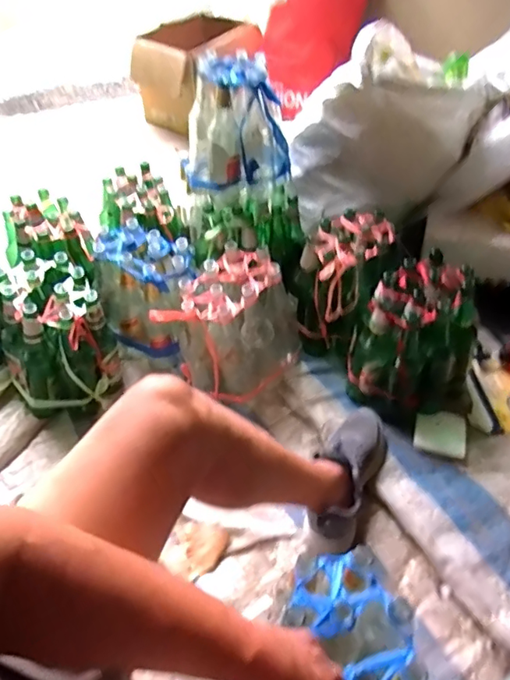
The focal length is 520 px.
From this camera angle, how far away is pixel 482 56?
1364mm

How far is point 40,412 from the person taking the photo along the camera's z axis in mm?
1040

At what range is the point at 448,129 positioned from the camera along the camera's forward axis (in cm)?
117.9

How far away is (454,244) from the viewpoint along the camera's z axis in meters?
1.280

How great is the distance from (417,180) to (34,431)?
1035 mm

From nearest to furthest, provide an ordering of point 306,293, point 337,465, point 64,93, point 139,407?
1. point 139,407
2. point 337,465
3. point 306,293
4. point 64,93

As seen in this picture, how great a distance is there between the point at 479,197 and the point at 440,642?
95.0cm

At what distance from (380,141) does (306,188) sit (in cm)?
19.7

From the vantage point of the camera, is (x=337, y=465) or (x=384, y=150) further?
(x=384, y=150)

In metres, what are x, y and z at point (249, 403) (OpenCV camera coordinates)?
(-0.011, 0.137, 1.120)

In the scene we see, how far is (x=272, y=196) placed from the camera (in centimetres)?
122.8

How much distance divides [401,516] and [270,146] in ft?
2.680

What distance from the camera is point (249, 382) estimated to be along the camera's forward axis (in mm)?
1096

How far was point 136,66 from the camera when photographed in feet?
6.141

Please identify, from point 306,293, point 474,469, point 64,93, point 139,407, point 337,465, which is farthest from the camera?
point 64,93

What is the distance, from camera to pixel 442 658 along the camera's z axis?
794 millimetres

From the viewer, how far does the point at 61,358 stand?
0.986 metres

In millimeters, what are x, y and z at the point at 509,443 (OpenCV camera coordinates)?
(511, 207, 1044)

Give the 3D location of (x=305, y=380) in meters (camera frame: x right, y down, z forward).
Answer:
(0.112, 0.089, 1.154)

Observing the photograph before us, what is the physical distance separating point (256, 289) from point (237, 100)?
419mm

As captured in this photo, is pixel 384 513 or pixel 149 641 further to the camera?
pixel 384 513

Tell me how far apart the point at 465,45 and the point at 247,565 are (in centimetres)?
199.7
